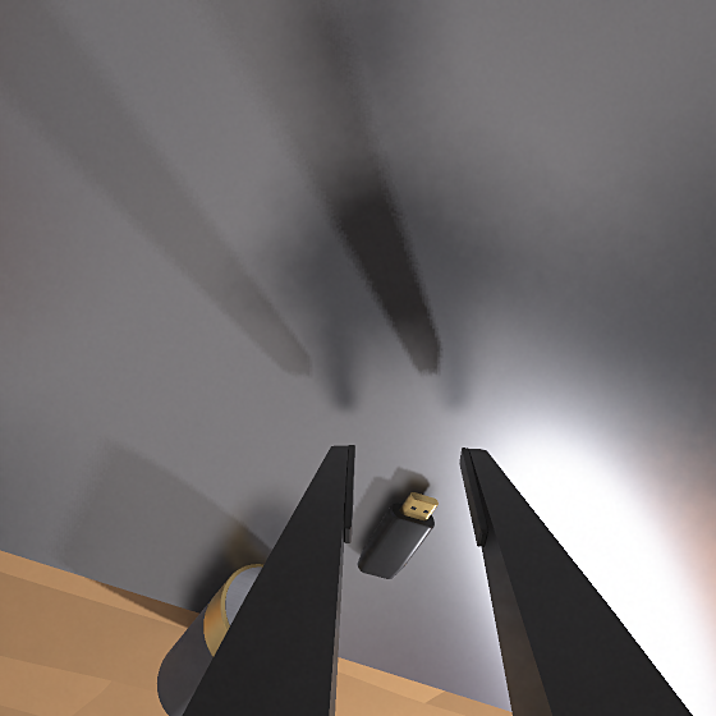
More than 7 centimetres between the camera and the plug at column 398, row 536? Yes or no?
yes
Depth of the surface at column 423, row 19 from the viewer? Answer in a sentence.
From the viewpoint of this photo, the surface at column 423, row 19 is 7.3 centimetres away.
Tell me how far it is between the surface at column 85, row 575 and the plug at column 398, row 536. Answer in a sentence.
Measured in 3D, the distance from the surface at column 85, row 575 to the plug at column 398, row 536 is 10.0 centimetres.
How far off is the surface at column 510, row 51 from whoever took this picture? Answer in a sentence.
Along the camera's viewing axis, the surface at column 510, row 51 is 7.6 centimetres out.
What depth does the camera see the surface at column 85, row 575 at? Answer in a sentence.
The surface at column 85, row 575 has a depth from the camera of 15.0 centimetres.
